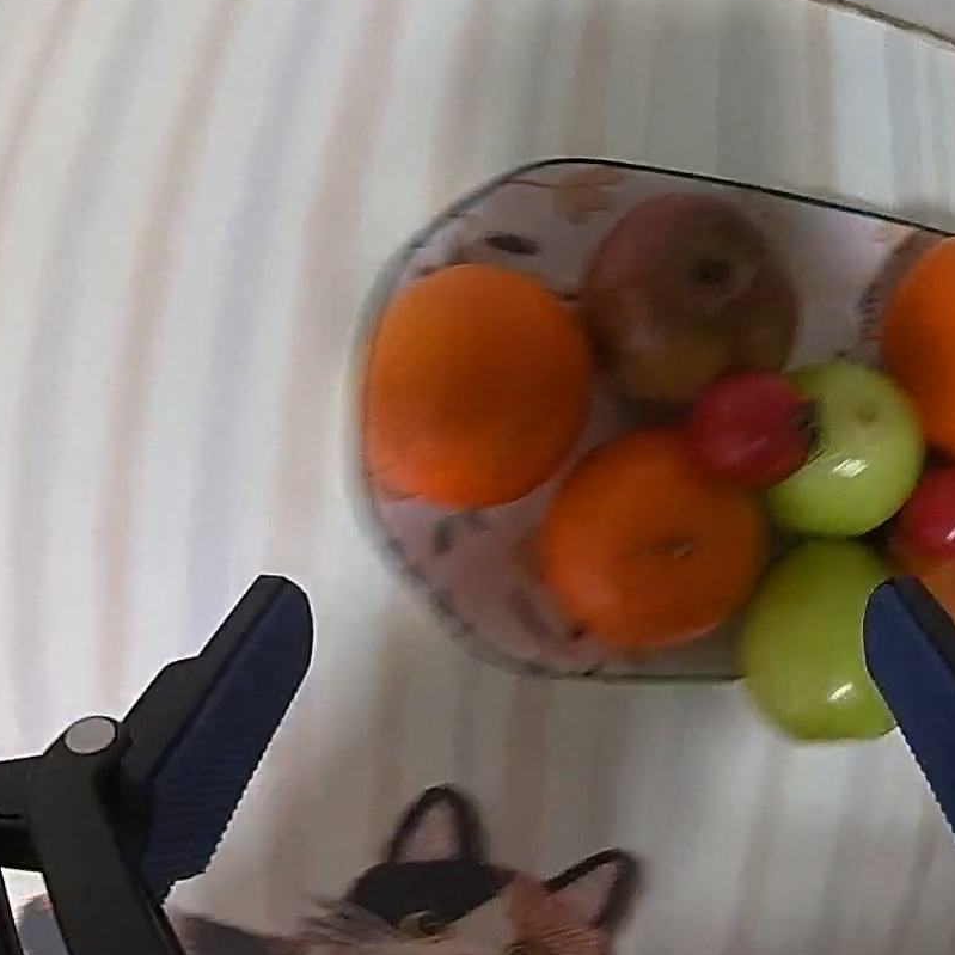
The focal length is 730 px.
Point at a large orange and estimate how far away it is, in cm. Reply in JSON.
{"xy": [482, 362], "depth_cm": 17.2}
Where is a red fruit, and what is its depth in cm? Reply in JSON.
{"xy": [747, 427], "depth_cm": 17.5}
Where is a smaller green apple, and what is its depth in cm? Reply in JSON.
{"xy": [801, 648], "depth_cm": 17.7}
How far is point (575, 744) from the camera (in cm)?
22.7
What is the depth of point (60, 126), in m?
0.21
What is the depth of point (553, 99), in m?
0.25
